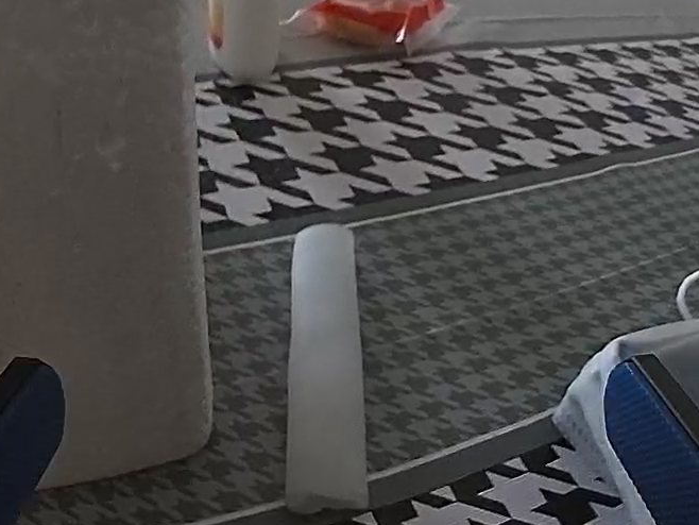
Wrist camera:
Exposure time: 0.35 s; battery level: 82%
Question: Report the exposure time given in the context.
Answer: 0.35 s

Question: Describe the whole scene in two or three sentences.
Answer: A white, roughly cylindrical object lies on a patterned surface between two blue and black gripper fingers. A large pale block-like object stands on the left, and some whitish fabric is at the lower right. Near the top are a white container and something red and orange in clear plastic wrapping.

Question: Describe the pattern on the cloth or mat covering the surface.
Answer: It has a black and white houndstooth pattern.

Question: Report the depth value at the soft white foam roll at column 325, row 367. Reply in plain English.
Answer: The camera sees the soft white foam roll at column 325, row 367 at a depth of 193 millimetres.

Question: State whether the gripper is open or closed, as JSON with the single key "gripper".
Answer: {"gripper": "open"}

Question: Grasp planning: width of the soft white foam roll at column 325, row 367? Reply in plain English.
Answer: Side to side, the width of the soft white foam roll at column 325, row 367 is about 23 millimetres.

